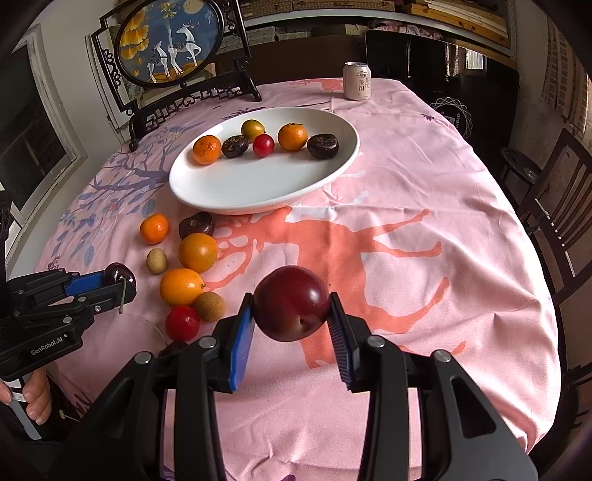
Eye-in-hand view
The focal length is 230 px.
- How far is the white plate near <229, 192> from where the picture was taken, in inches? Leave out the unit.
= 10.3
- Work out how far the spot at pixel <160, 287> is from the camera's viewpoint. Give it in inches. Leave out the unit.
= 6.6
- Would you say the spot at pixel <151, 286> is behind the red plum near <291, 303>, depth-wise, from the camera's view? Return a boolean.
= true
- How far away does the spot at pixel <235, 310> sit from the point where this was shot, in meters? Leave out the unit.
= 0.177
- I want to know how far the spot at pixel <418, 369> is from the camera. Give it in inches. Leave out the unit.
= 2.6
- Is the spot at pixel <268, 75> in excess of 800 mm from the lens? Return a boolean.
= true
